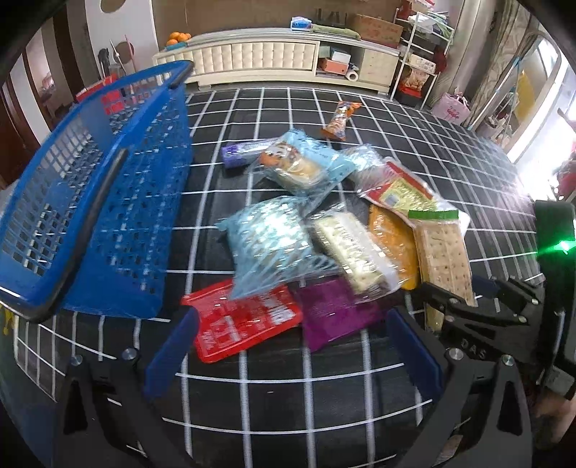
Let me know the depth of the spot at pixel (268, 414). (in centimetres)
=> ~13.2 cm.
Which is further off, the spot at pixel (102, 246) or the spot at pixel (317, 161)?
=> The spot at pixel (317, 161).
Please estimate how far the spot at pixel (134, 257) lies from the spot at pixel (102, 246). (in centimetres)
=> ~3.9 cm.
What's the camera's distance to the spot at pixel (321, 244), in centimetres?
=> ~21.3 cm.
Where along the depth axis is the spot at pixel (283, 143), counting from the camera, in centimetres?
=> ~21.9 cm.
Tell me how far into the scene the spot at pixel (134, 257) sits, measured from the camera. (in centimetres)
=> ~12.1 cm.
Give me the range from the camera to the spot at pixel (219, 372). (in centimetres)
=> ~14.7 cm.
What distance separates the spot at pixel (321, 244) from the spot at pixel (317, 161), in centimetres?
=> ~8.6 cm.
